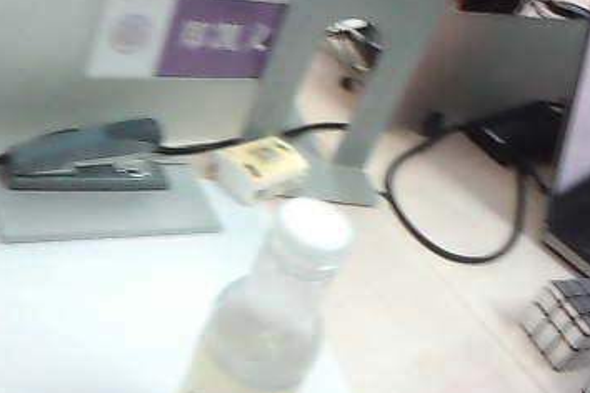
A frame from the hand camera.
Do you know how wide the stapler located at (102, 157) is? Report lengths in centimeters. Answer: Approx. 5.1 centimeters
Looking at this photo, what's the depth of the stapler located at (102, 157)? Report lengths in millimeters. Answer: Approx. 617 millimeters
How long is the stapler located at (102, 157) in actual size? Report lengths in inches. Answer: Approx. 4.4 inches
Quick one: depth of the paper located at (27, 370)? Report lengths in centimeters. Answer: Approx. 47.7 centimeters
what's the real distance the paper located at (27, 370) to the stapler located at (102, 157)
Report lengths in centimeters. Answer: Approx. 19.6 centimeters
